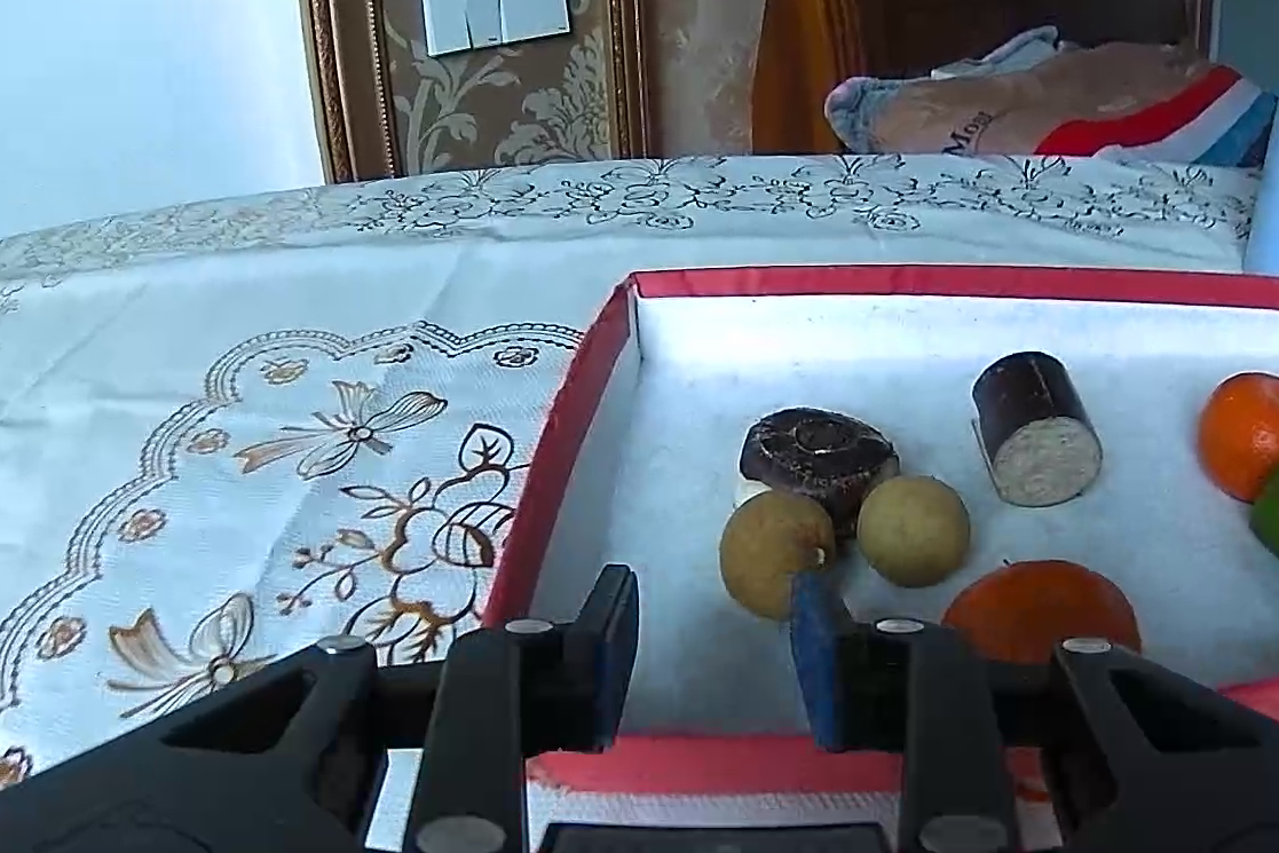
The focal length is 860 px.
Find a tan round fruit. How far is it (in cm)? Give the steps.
Position in the image: (776, 536)
Edges: (733, 597), (812, 501)
Size in pixels = √((812 - 733)² + (597 - 501)²) = 124 px
Actual size ≈ 3.0 cm
Distance from the camera = focal length · actual size / size in pixels = 860 · 3.0 / 124 = 20.8 cm
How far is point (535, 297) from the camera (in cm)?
37.8
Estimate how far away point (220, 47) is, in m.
0.686
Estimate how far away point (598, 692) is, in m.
0.101
